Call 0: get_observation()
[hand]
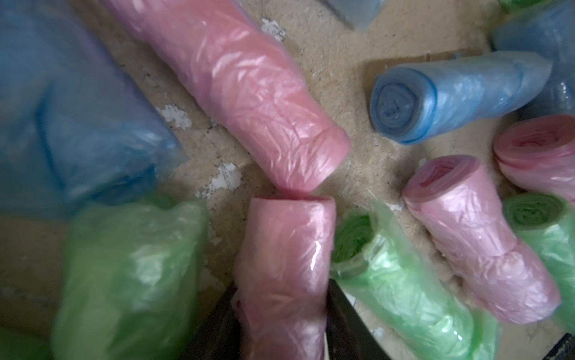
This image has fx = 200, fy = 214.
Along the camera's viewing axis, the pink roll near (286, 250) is 0.075 m out.
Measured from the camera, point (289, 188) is 0.081 m away.
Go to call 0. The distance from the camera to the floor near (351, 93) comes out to 0.120 m.
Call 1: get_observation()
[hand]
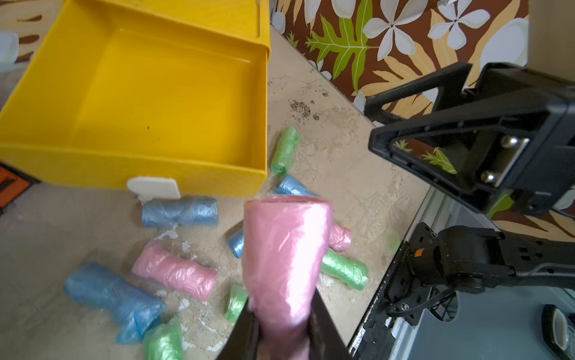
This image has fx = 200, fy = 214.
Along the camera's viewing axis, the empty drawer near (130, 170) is 0.155 m out.
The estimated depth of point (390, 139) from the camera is 0.133 m.
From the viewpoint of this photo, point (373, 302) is 0.366 m away.
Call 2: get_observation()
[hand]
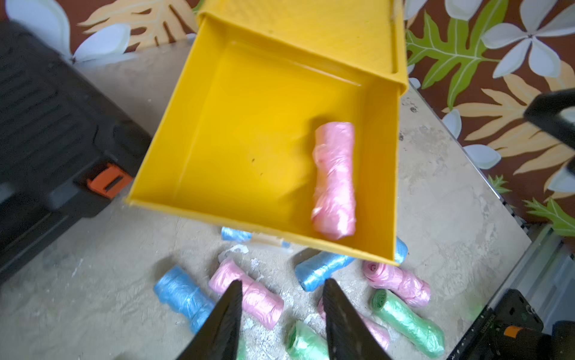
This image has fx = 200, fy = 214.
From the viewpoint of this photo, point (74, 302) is 0.254 m away.
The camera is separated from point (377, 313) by 0.308 m.
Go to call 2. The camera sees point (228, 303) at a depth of 0.077 m.
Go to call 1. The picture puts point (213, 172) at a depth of 0.164 m.
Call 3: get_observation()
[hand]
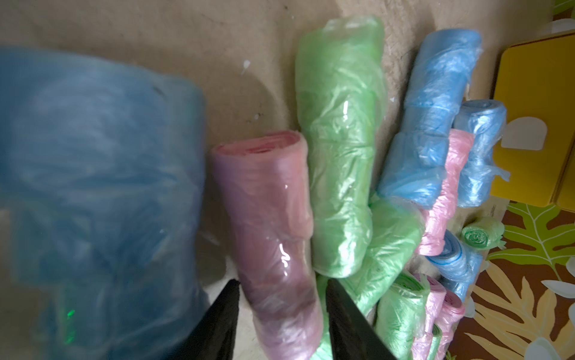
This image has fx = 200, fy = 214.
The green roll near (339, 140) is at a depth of 0.088 m.
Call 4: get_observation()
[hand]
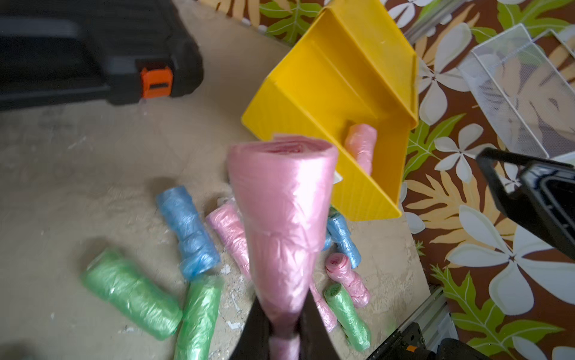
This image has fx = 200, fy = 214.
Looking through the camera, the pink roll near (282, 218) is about 0.060 m away.
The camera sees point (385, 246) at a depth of 0.529 m.
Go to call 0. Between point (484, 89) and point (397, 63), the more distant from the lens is point (397, 63).
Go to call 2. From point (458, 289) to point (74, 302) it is 0.599 m.
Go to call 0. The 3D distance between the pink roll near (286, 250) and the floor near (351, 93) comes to 0.093 m.
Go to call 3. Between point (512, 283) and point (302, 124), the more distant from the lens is point (512, 283).
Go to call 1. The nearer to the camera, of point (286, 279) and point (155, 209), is point (286, 279).
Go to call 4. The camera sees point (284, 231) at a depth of 0.061 m.
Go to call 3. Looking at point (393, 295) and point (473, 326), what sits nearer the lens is point (393, 295).
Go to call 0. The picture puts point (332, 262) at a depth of 0.092 m.
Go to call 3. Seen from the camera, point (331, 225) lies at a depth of 0.094 m.
